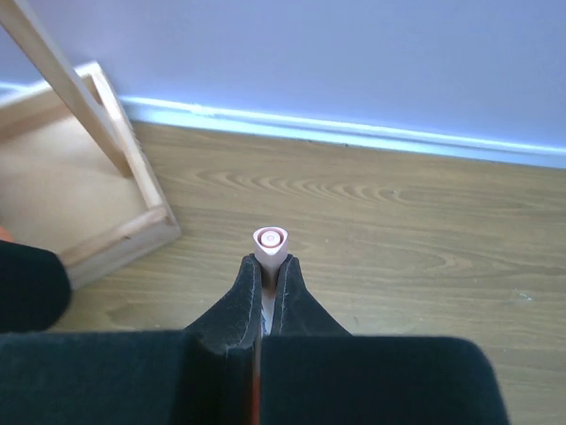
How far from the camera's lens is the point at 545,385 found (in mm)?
345

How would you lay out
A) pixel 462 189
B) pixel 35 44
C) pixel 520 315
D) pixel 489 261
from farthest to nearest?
1. pixel 462 189
2. pixel 489 261
3. pixel 520 315
4. pixel 35 44

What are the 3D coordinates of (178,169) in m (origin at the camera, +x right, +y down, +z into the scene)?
(-0.125, -0.051, 0.447)

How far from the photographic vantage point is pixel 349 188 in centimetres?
43.5

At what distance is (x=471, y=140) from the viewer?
18.28 inches

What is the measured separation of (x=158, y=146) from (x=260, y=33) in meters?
0.18

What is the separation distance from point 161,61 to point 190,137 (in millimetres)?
92

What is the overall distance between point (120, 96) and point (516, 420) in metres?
0.58

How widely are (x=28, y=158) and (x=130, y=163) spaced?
0.521 ft

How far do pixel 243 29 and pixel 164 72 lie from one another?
12.7cm

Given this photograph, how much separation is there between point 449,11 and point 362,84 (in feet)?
0.37

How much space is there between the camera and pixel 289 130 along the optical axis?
0.47 meters

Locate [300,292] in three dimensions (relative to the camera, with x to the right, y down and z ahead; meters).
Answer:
(0.005, 0.023, 0.105)

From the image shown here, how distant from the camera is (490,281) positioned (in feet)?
1.27

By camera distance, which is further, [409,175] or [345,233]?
[409,175]

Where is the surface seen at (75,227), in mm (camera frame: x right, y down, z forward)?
(-230, 17, 411)

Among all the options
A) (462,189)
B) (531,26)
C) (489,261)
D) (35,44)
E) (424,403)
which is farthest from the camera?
(462,189)

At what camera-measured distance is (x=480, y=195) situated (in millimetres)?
430

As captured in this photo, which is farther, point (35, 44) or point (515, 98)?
point (515, 98)

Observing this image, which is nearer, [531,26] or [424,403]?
[424,403]

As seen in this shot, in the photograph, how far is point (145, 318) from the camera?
1.229ft

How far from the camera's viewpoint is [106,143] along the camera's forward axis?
380mm

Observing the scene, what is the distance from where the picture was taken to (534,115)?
1.372ft
